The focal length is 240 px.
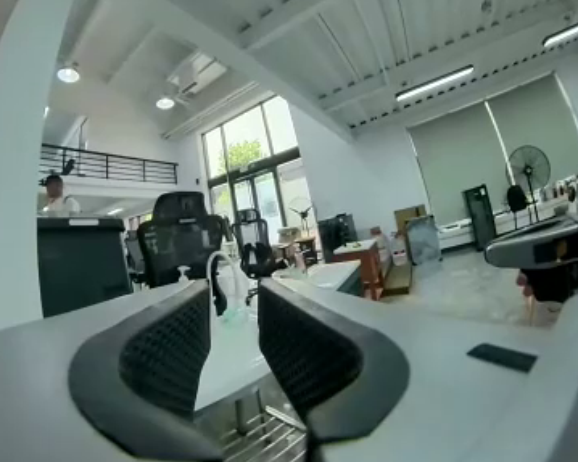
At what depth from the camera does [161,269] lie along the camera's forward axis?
1.277 metres

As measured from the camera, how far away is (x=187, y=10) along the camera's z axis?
3.573ft

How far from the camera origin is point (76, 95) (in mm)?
4087

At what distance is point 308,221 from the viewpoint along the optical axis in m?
5.831

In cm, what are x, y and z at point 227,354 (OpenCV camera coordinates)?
(-21.3, 48.3, 91.4)

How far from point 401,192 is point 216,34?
15.158 ft

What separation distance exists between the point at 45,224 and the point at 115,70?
693.4 cm

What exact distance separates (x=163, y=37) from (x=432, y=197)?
279.24 inches

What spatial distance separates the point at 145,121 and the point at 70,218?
7.015 metres

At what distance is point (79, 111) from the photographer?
4.274m

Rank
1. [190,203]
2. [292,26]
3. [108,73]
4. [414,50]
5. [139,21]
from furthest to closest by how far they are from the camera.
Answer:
[108,73] > [139,21] > [414,50] > [292,26] > [190,203]

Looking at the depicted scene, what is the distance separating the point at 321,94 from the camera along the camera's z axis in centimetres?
323.3

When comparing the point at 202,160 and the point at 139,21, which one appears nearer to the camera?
the point at 139,21

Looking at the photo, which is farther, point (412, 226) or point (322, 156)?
point (322, 156)

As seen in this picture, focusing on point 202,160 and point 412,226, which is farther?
point 202,160

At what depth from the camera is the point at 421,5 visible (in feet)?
5.555

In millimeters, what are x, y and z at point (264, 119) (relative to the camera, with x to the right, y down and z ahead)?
(-581, -2962, 6077)

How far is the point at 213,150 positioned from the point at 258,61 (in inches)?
208.83

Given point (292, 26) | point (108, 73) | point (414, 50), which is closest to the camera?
point (292, 26)

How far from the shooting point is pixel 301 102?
9.358ft

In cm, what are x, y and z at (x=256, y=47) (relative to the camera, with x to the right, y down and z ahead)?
(-22.1, -156.5, 170.1)

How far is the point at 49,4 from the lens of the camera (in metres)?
0.359

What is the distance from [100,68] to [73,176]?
3.182 m
